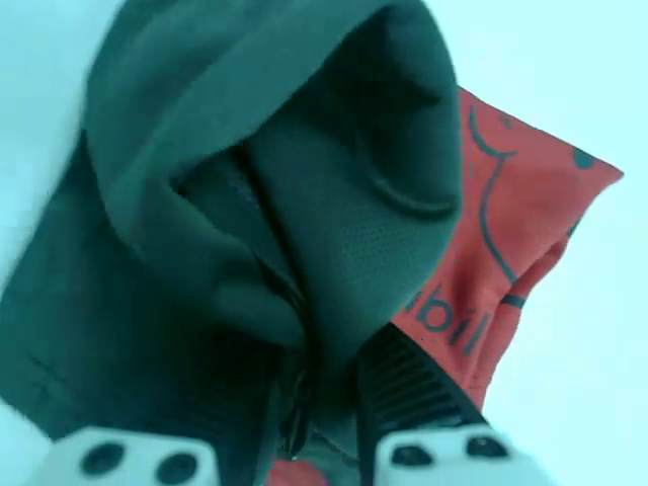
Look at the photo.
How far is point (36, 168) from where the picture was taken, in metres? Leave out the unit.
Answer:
0.195
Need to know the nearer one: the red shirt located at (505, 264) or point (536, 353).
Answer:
red shirt located at (505, 264)
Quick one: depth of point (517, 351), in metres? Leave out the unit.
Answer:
0.247
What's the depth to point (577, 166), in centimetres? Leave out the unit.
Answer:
16.8
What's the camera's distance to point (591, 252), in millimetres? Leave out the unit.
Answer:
246
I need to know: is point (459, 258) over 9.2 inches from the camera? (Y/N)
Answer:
N
